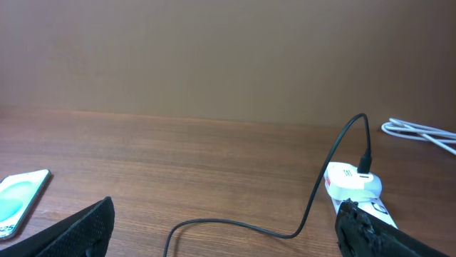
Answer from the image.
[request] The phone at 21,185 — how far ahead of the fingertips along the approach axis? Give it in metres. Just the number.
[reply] 0.227
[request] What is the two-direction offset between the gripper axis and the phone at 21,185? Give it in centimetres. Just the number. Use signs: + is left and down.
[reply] 33.5, 17.1
